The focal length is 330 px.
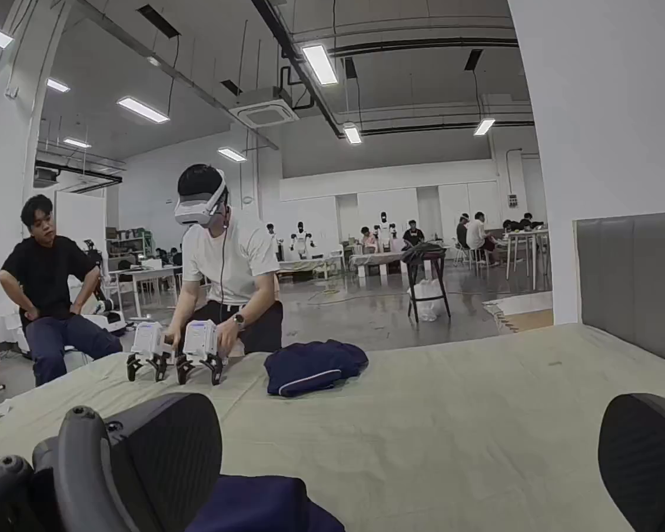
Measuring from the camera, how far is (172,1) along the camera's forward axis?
440.3 cm

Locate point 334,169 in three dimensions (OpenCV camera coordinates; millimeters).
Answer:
(1, -2572, 8743)

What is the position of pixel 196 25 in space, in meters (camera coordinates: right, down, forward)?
(-2.994, -4.570, 5.266)

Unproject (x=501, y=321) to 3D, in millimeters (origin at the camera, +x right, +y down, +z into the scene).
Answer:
(1484, 519, 2699)

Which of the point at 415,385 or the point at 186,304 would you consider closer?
the point at 415,385

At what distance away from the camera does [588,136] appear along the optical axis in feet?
3.086

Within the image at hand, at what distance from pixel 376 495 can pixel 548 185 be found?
1.544 m

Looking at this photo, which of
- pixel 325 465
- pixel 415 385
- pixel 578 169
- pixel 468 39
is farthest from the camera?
pixel 468 39

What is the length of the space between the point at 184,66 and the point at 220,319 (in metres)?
7.651

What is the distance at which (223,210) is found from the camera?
1.353 m

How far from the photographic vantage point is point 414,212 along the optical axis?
8.346 meters

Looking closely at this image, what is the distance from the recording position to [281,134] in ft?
29.390

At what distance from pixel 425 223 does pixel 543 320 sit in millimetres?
6145

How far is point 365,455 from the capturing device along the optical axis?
547mm

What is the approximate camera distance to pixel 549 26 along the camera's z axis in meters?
1.010

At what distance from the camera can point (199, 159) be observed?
31.863 ft

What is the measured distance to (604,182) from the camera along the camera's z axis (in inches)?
35.00

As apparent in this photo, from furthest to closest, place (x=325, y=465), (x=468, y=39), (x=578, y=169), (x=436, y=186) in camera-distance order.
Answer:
(x=436, y=186) → (x=468, y=39) → (x=578, y=169) → (x=325, y=465)

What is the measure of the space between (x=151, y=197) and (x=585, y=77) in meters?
11.590

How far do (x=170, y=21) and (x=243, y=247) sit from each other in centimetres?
644.1

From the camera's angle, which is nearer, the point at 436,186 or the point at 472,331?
the point at 472,331

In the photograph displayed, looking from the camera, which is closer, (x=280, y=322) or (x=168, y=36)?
(x=280, y=322)

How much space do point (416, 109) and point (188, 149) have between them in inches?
284.17
